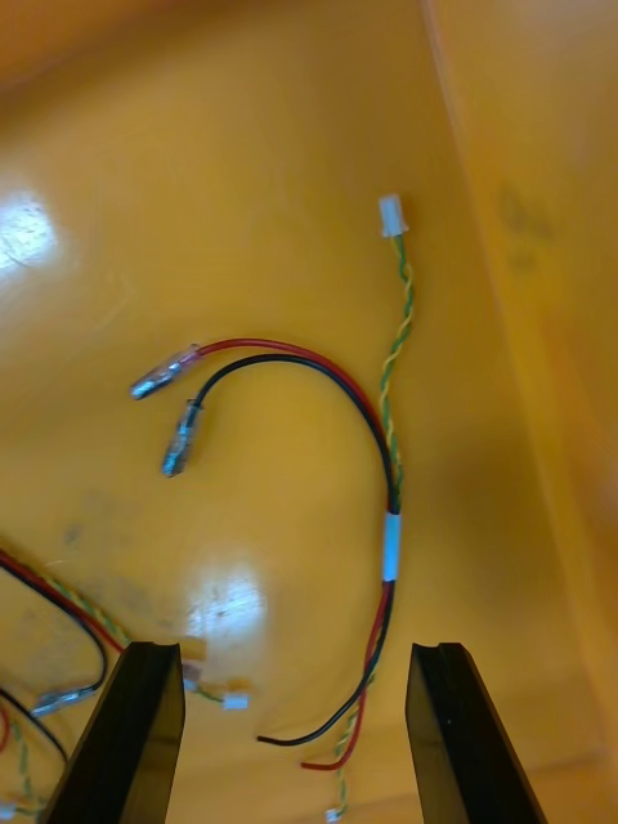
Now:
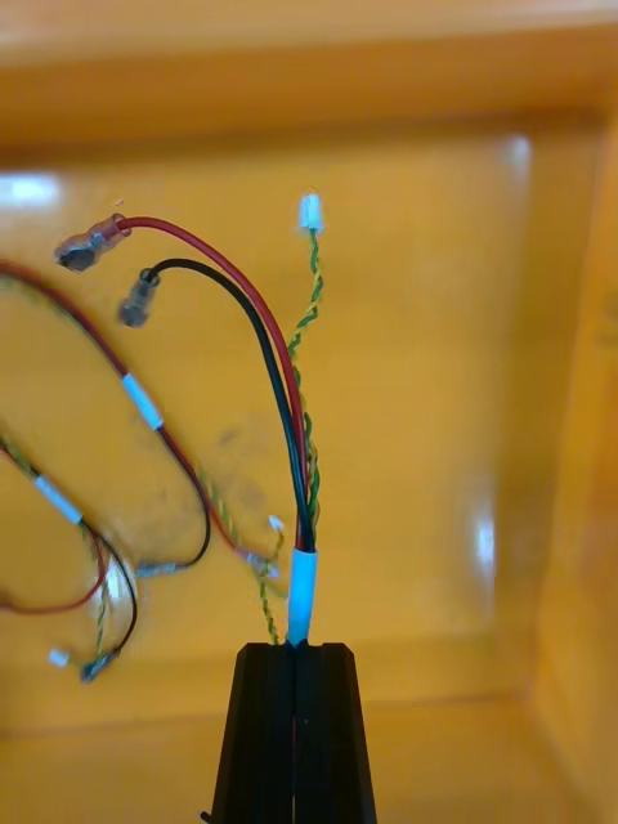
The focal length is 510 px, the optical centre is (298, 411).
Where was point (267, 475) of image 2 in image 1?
[139, 567]
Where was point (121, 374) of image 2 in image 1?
out of view
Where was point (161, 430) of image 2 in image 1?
out of view
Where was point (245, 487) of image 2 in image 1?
[119, 587]
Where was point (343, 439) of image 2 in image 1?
[212, 503]
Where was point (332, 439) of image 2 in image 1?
[199, 506]
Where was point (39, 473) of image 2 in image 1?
out of view
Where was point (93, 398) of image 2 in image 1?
out of view
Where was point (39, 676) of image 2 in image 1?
out of view
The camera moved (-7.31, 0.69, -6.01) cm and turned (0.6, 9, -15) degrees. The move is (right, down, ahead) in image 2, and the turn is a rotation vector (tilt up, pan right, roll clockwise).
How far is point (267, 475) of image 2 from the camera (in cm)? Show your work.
Match in image 1: (139, 567)
Lens distortion: small
With the camera's turn undone = (139, 567) rotated by (-0.6, -9, 15) degrees = (6, 523)
Parallax in x = 6 - 267 = -261 px
Pixels from centre = 6 - 298 = -292 px
Depth = (focal length · move right - pixels from centre · move ahead) / parallax = (510 · (-7.31) - (-292) · (-6.01)) / (-261) = (-3728.1 - 1754.92) / (-261) = -5483.02 / (-261) = 21.0 cm
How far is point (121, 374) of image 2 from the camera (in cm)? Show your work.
Match in image 1: out of view, so can't triangulate
Depth by eye ≈ 18.9 cm
